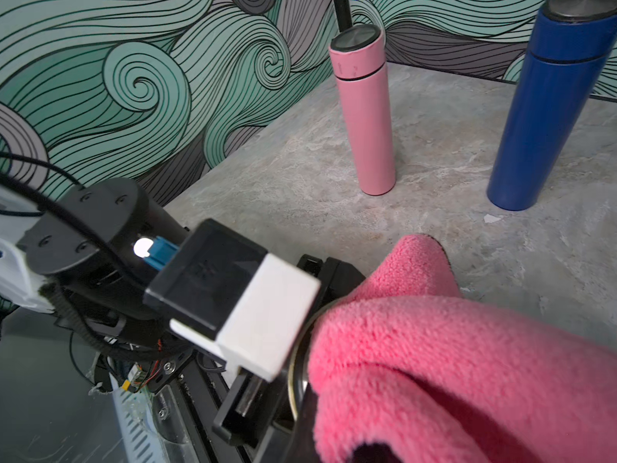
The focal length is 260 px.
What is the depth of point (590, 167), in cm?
38.2
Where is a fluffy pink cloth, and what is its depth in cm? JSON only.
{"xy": [441, 377], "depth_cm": 6.1}
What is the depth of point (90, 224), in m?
0.13
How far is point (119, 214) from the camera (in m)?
0.13
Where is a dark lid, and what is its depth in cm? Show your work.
Location: (361, 34)
Endpoints: (332, 48), (378, 27)
Span in the image = √((378 − 332)² + (48 − 27)²) = 51 px
Real span ≈ 5.5 cm
Distance = focal length × real span / span in the image = 260 × 5.5 / 51 = 28.0 cm
